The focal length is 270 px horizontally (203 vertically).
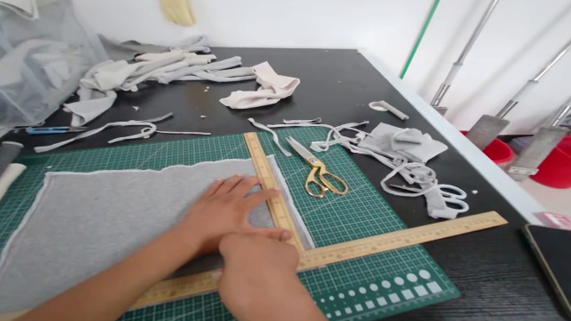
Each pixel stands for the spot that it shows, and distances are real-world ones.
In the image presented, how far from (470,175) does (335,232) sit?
32.5 centimetres

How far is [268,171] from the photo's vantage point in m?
0.480

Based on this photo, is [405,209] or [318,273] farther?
[405,209]

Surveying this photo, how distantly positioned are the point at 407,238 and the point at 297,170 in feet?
0.728

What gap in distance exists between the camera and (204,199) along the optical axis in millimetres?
398

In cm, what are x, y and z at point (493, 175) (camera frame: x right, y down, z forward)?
(40.3, 3.8, 51.3)

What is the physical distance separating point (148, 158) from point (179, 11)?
34.20 inches

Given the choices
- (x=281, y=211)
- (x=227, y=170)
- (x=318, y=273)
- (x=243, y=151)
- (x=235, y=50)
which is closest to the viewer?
(x=318, y=273)

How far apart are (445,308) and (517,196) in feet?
0.988

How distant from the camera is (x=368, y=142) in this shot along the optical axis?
0.570 meters

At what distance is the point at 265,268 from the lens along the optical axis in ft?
0.811

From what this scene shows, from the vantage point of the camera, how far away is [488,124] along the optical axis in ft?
4.457

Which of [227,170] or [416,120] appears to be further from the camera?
[416,120]

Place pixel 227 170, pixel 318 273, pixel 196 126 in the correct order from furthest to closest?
pixel 196 126 > pixel 227 170 > pixel 318 273

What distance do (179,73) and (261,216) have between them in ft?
2.281

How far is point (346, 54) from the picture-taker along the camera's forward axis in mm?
1090

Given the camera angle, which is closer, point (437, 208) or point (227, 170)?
point (437, 208)

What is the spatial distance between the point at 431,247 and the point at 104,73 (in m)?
0.908

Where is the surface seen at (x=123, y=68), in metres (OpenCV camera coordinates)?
(-0.460, -0.345, 0.740)

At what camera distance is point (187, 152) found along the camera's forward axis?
1.740ft

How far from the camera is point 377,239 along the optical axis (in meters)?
0.373

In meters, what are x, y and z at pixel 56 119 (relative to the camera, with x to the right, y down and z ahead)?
(-0.537, -0.127, 0.619)

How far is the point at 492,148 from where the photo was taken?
57.57 inches
